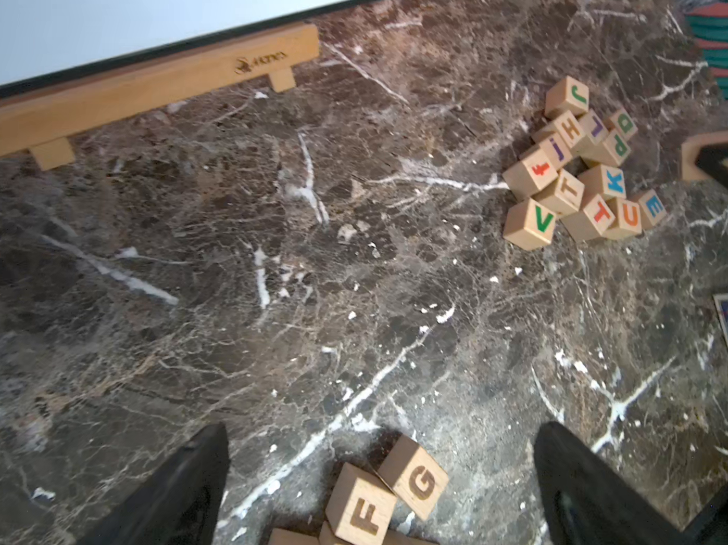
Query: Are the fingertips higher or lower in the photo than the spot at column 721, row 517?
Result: higher
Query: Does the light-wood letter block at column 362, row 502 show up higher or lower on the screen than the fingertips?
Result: lower
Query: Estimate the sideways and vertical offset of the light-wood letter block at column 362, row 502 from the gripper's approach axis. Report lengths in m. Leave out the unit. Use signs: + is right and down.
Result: [-0.008, 0.136]
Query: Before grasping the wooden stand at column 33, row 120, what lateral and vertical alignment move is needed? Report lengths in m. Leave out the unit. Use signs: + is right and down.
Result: [-0.171, -0.059]
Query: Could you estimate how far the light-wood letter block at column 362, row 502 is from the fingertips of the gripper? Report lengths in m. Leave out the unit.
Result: 0.148
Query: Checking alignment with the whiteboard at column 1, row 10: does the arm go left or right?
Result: left
